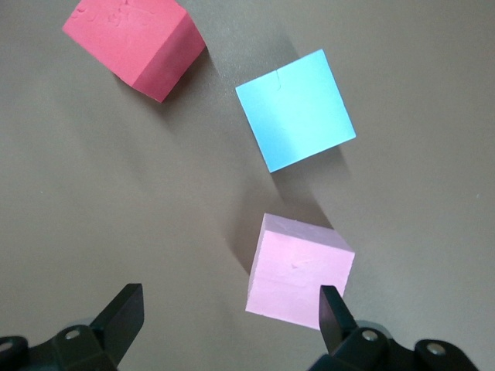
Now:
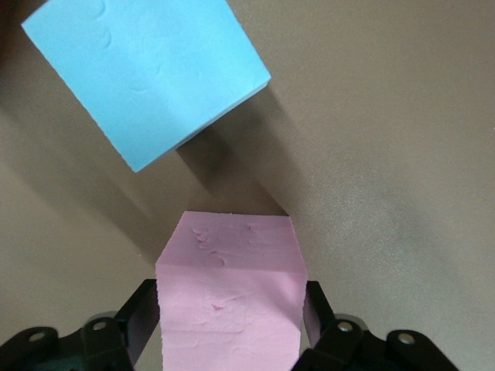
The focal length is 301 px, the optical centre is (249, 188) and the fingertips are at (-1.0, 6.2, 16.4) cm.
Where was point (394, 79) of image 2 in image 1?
[416, 154]
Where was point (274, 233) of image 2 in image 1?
[327, 234]
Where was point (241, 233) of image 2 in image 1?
[307, 230]
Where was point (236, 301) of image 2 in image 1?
[307, 264]
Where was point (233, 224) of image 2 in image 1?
[299, 225]
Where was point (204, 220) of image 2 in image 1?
[280, 219]
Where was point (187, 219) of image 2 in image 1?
[269, 217]
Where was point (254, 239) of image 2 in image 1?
[316, 234]
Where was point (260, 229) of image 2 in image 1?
[318, 231]
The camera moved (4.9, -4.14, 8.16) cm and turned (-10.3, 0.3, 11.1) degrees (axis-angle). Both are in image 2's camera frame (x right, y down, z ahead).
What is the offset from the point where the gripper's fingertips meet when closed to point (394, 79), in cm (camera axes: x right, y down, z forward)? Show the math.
Same point in image 1: (416, 154)
Lens distortion: small, but the point shifts too little to triangulate reliably
Depth by eye ≈ 15.5 cm
Right of the camera = (x - centre x) · depth / focal length = (394 - 249) · 15.5 / 301 = 7.5 cm
Down from the camera = (y - centre y) · depth / focal length = (79 - 188) · 15.5 / 301 = -5.6 cm
From the fingertips = (right, down, depth) - fingertips = (7.5, -5.6, 15.5) - (-1.0, 6.2, 16.4) = (8.5, -11.8, -0.9) cm
Would closing now pinch that exact spot? no
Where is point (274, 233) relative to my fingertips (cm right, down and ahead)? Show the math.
Same point in image 1: (327, 234)
Lens distortion: small
With the camera's turn undone = (327, 234) rotated by (10.3, -0.3, -11.1) degrees = (327, 164)
Shift in y = 164 - 233 = -69 px
Pixels from centre = 164 - 188 = -24 px
Depth = (focal length · move down - pixels from centre · move ahead) / shift = (301 · (-4.14) - (-24) · 8.16) / (-69) = (-1246.14 - (-195.84)) / (-69) = -1050.3 / (-69) = 15.2 cm
Right of the camera = (x - centre x) · depth / focal length = (274 - 249) · 15.2 / 301 = 1.3 cm
Down from the camera = (y - centre y) · depth / focal length = (233 - 188) · 15.2 / 301 = 2.3 cm
From the fingertips = (right, down, depth) - fingertips = (1.3, 2.3, 15.2) - (-1.0, 6.2, 16.4) = (2.3, -3.9, -1.2) cm
Would closing now pinch that exact spot? no
